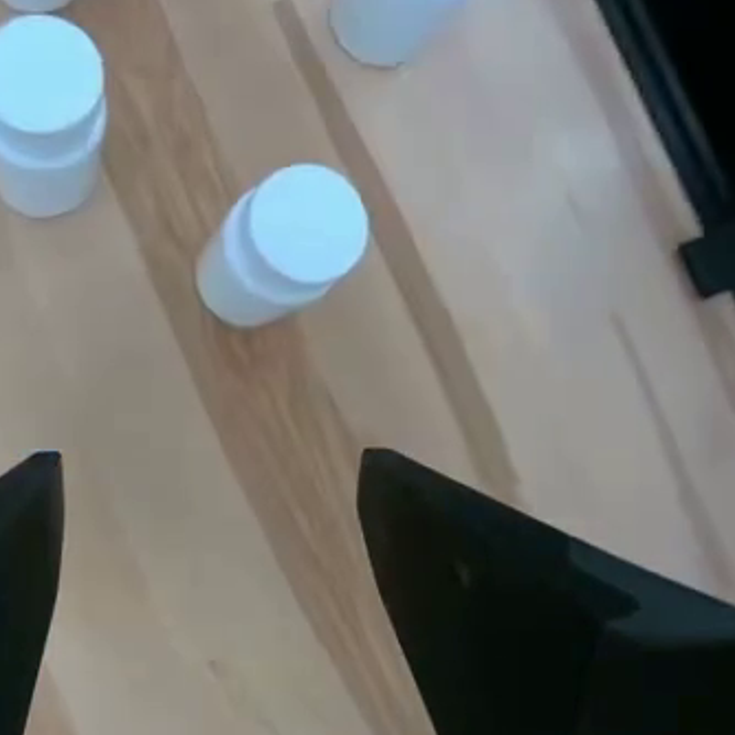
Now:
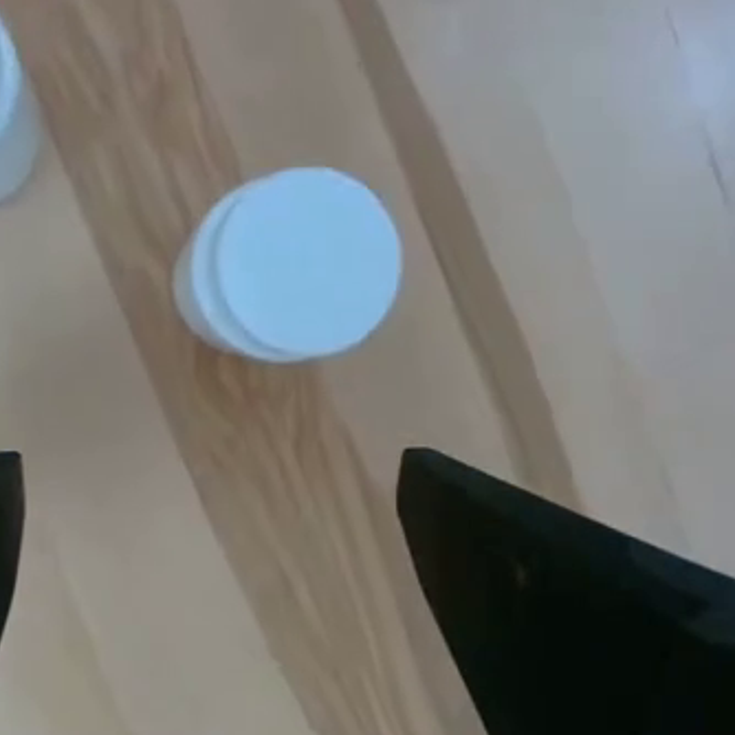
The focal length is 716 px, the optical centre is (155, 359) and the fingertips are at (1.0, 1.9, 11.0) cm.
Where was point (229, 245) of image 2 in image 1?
[256, 214]
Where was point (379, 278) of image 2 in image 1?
[355, 231]
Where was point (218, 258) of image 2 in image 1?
[249, 224]
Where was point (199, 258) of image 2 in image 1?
[230, 233]
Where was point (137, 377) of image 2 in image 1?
[170, 345]
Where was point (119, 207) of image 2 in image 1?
[155, 219]
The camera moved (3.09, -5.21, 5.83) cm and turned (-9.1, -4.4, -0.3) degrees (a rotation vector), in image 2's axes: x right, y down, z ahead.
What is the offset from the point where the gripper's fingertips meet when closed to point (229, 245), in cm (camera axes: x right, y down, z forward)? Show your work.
Match in image 1: (256, 214)
Lens distortion: small
Without the rotation = (256, 214) rotated by (9.1, 4.4, 0.3) degrees = (320, 88)
Disparity in y = 88 - 245 = -157 px
Pixels from centre = 88 - 359 = -271 px
Depth = (focal length * move down - pixels from centre * move ahead) / disparity = (716 * (-5.21) - (-271) * 5.83) / (-157) = (-3730.36 - (-1579.93)) / (-157) = -2150.43 / (-157) = 13.7 cm
Right of the camera = (x - centre x) * depth / focal length = (229 - 155) * 13.7 / 716 = 1.4 cm
Down from the camera = (y - centre y) * depth / focal length = (245 - 359) * 13.7 / 716 = -2.2 cm
From the fingertips = (right, down, depth) - fingertips = (1.4, -2.2, 13.7) - (1.0, 1.9, 11.0) = (0.4, -4.1, 2.7) cm
Would the fingertips close on that exact spot? no
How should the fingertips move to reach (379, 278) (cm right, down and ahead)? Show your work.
Match in image 1: (355, 231)
Lens distortion: small
Without the rotation = (355, 231) rotated by (9.1, 4.4, 0.3) degrees = (427, 105)
Disparity in y = 105 - 278 = -173 px
Pixels from centre = 105 - 359 = -254 px
Depth = (focal length * move down - pixels from centre * move ahead) / disparity = (716 * (-5.21) - (-254) * 5.83) / (-173) = (-3730.36 - (-1480.82)) / (-173) = -2249.54 / (-173) = 13.0 cm
Right of the camera = (x - centre x) * depth / focal length = (379 - 155) * 13.0 / 716 = 4.1 cm
Down from the camera = (y - centre y) * depth / focal length = (278 - 359) * 13.0 / 716 = -1.5 cm
From the fingertips = (right, down, depth) - fingertips = (4.1, -1.5, 13.0) - (1.0, 1.9, 11.0) = (3.1, -3.4, 2.0) cm
Would the fingertips close on that exact spot? no
